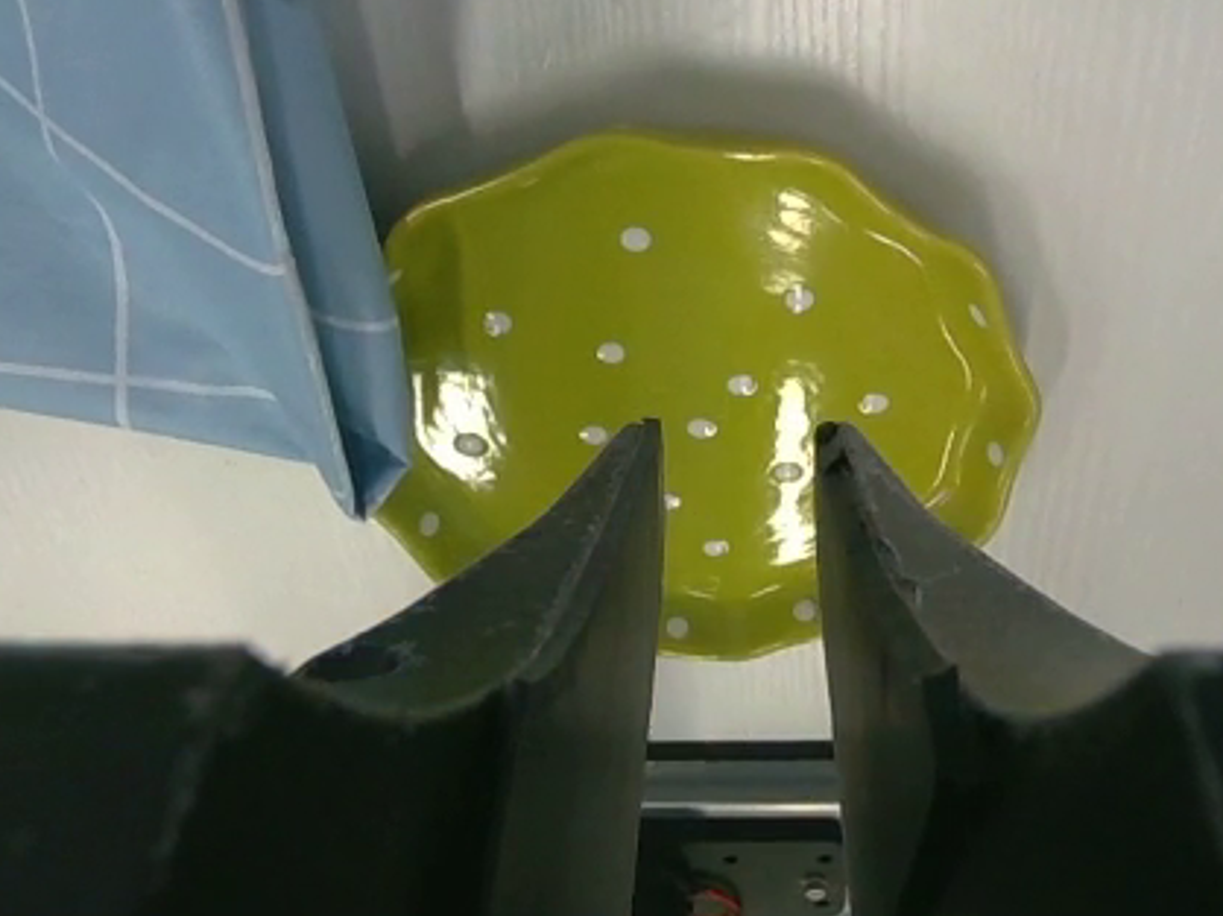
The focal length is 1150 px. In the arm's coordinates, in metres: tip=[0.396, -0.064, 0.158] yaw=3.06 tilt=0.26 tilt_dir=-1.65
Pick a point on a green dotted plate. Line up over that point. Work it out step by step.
Green dotted plate: pixel (729, 291)
Going straight down, the gripper lands at: (740, 18)
Error right in the picture ≈ -0.002 m
Error up in the picture ≈ -0.071 m
Picture right, in the arm's axes = (cos(yaw), sin(yaw)) = (cos(3.06), sin(3.06)) = (-0.997, 0.082)
Picture up, in the arm's axes = (-sin(yaw), cos(yaw)) = (-0.082, -0.997)
Move = error right × picture right + error up × picture up = -0.002 × (-0.997, 0.082) + (-0.071) × (-0.082, -0.997) = (0.008, 0.071) m
New position = tip + move = (0.396, -0.064) + (0.008, 0.071) = (0.404, 0.007) m
Length of the move = √(0.008² + 0.071²) = 0.071 m
Lined up to begin with (within 0.02 m)? 0.071 ≥ 0.02, so no
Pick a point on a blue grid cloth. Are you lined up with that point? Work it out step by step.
Blue grid cloth: pixel (92, 209)
Going straight down, the gripper lands at: (740, 18)
Error right in the picture ≈ -0.167 m
Error up in the picture ≈ -0.049 m
Picture right, in the arm's axes = (cos(yaw), sin(yaw)) = (cos(3.06), sin(3.06)) = (-0.997, 0.082)
Picture up, in the arm's axes = (-sin(yaw), cos(yaw)) = (-0.082, -0.997)
Move = error right × picture right + error up × picture up = -0.167 × (-0.997, 0.082) + (-0.049) × (-0.082, -0.997) = (0.171, 0.035) m
New position = tip + move = (0.396, -0.064) + (0.171, 0.035) = (0.567, -0.029) m
Length of the move = √(0.171² + 0.035²) = 0.175 m
Lined up (within 0.02 m)? 0.175 ≥ 0.02, so no
